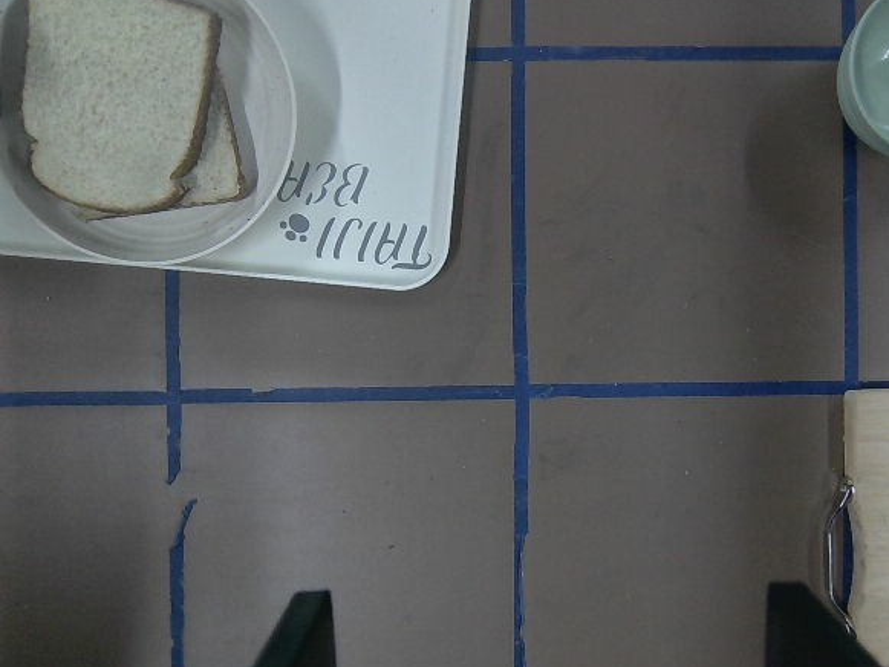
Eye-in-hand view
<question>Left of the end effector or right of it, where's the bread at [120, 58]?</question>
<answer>left</answer>
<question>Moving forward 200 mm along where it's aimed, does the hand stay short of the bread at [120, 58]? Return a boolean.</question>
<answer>true</answer>
